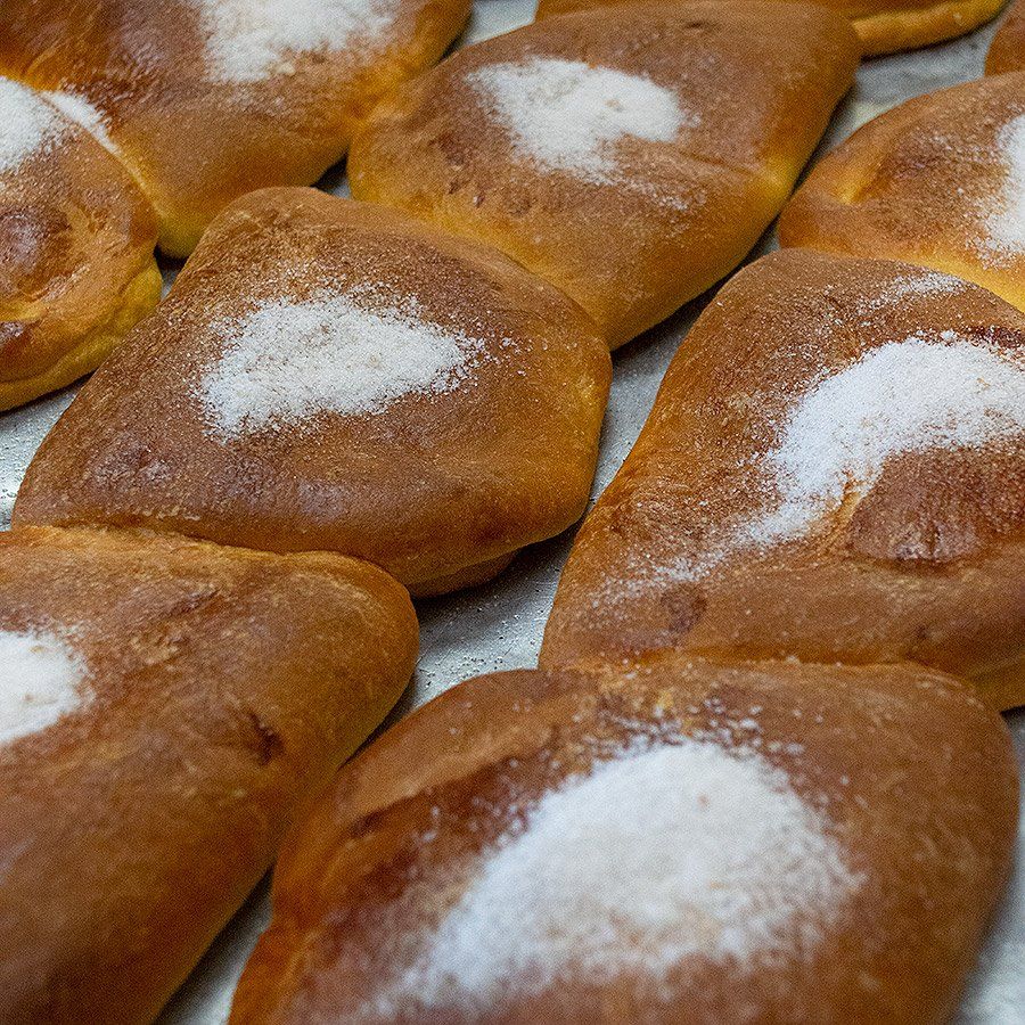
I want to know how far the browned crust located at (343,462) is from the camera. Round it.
16 inches

